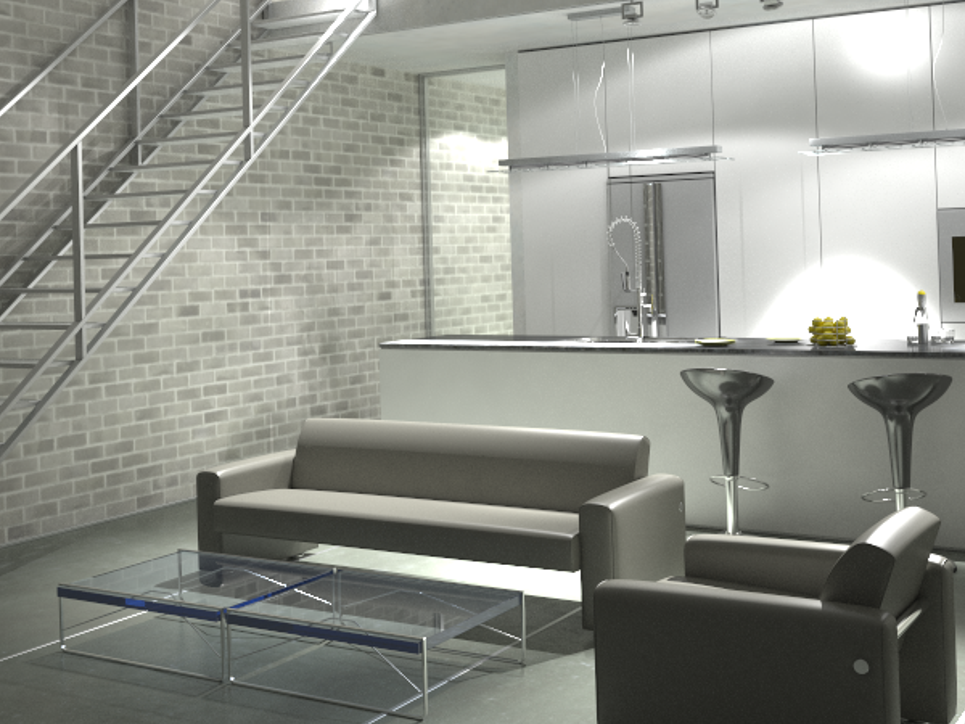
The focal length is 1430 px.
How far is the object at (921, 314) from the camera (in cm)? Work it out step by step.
Edge pixels: (918, 290), (924, 345)
Physical size ≈ 29.3 cm
Size in the image = √((924 − 918)² + (345 − 290)²) = 55 px
Depth = focal length × physical size ÷ size in the image = 1430 × 29.3 ÷ 55 = 761.8 cm
